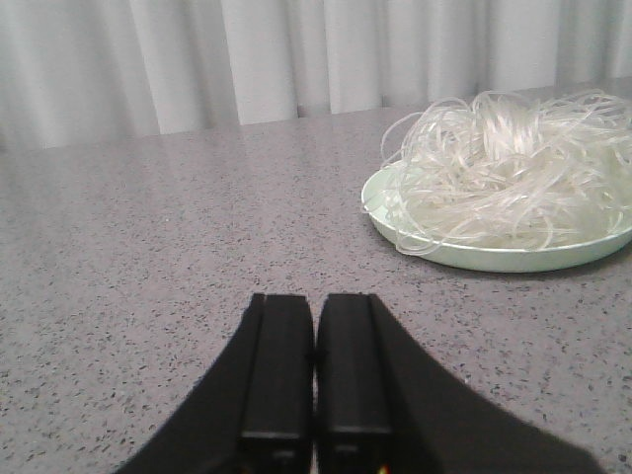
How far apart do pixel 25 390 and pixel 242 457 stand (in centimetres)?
21.5

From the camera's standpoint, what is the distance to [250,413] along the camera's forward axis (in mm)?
75

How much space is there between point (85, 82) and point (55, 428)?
599 millimetres

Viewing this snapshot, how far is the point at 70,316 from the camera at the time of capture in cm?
28.8

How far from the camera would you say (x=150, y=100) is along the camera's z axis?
71.0 centimetres

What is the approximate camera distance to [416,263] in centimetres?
29.5

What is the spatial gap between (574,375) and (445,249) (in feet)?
0.301

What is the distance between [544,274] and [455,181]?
0.233ft

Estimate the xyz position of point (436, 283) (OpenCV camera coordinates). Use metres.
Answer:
(0.067, 0.039, 0.272)

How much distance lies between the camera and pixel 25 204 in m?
0.482

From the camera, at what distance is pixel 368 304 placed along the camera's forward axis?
0.110 meters

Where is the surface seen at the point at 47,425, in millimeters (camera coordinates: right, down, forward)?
(-116, 90, 210)

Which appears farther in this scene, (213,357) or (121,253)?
(121,253)

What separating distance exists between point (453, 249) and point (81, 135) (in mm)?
630

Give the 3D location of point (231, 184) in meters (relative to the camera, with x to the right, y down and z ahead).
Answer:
(-0.082, -0.030, 0.466)

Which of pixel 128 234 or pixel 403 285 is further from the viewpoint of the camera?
pixel 128 234

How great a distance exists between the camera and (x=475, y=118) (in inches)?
12.15

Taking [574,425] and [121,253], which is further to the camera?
[121,253]

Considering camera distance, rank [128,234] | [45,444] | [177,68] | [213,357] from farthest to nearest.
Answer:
1. [177,68]
2. [128,234]
3. [213,357]
4. [45,444]

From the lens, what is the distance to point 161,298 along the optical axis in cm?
29.2

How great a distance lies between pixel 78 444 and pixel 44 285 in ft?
0.524

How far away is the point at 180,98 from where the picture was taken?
68.3 centimetres

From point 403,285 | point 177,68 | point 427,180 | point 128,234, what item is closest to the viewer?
point 403,285
